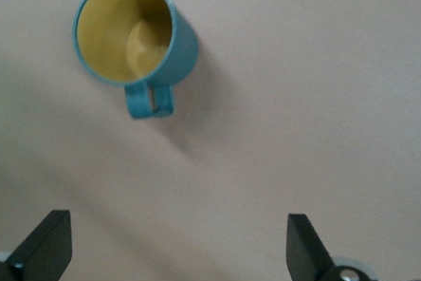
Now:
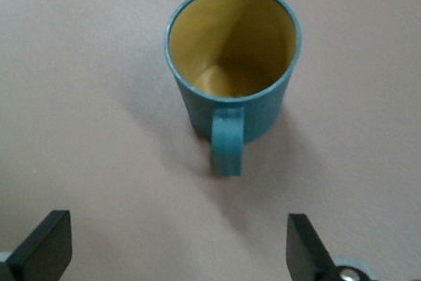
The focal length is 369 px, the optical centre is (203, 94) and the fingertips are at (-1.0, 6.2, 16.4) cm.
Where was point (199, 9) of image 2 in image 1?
[95, 3]
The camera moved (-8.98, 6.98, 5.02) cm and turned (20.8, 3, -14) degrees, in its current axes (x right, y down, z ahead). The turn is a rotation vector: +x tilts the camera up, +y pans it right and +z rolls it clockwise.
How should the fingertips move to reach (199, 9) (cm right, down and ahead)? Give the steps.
Match in image 1: (95, 3)
Lens distortion: small
With the camera's turn undone = (95, 3) rotated by (-20.8, -3, 14) degrees = (87, 112)
Parallax in x = 87 - 199 = -112 px
Pixels from centre = 87 - 203 = -116 px
Depth = (focal length · move right - pixels from centre · move ahead) / parallax = (369 · (-8.98) - (-116) · 5.02) / (-112) = (-3313.62 - (-582.32)) / (-112) = -2731.3 / (-112) = 24.4 cm
Right of the camera = (x - centre x) · depth / focal length = (199 - 203) · 24.4 / 369 = -0.3 cm
Down from the camera = (y - centre y) · depth / focal length = (9 - 94) · 24.4 / 369 = -5.6 cm
Offset = (right, down, depth) - fingertips = (-0.3, -5.6, 24.4) - (-1.0, 6.2, 16.4) = (0.7, -11.8, 8.0) cm
Between the fingers? no
